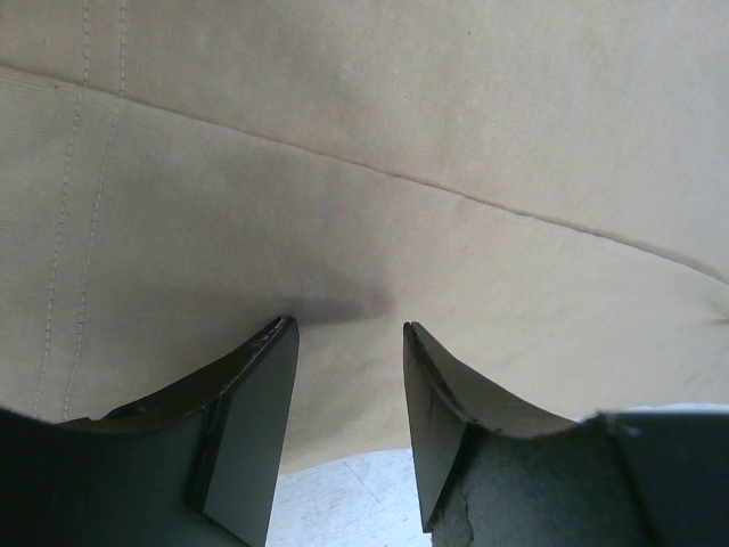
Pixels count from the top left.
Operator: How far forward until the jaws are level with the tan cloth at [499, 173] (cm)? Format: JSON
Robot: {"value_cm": 5.0}
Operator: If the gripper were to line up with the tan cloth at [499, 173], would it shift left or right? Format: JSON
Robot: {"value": "right"}
